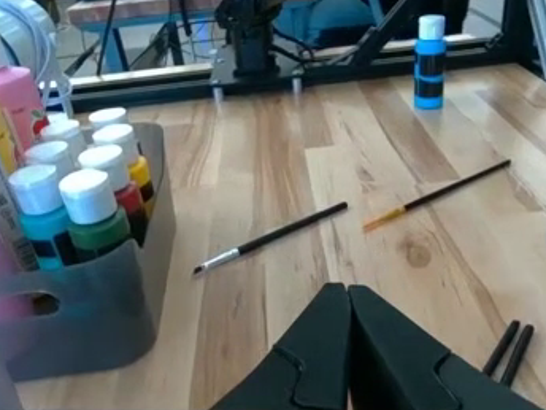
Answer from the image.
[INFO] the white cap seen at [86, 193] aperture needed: 26 millimeters
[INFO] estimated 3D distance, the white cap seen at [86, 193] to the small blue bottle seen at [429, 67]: 427 millimeters
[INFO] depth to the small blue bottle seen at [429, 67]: 575 millimeters
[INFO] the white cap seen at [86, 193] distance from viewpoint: 279 millimeters
